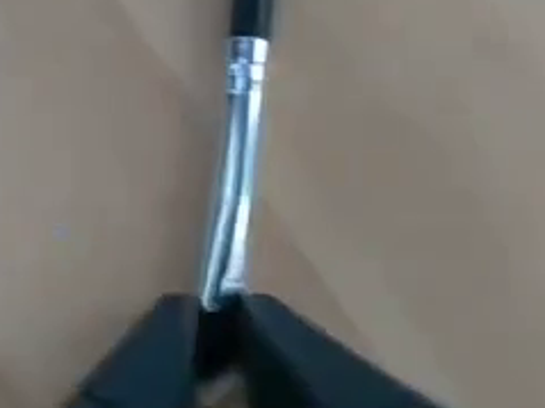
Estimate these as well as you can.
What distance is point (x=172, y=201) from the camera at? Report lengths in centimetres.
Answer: Roughly 7.3 centimetres.
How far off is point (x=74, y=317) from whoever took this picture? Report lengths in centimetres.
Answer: I'd say 7.2 centimetres.
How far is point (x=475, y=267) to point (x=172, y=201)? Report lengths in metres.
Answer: roughly 0.030 metres
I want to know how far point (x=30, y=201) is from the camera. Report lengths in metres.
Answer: Approximately 0.071 metres.
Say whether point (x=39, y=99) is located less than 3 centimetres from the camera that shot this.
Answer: No.
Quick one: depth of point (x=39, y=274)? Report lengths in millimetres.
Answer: 71 millimetres.
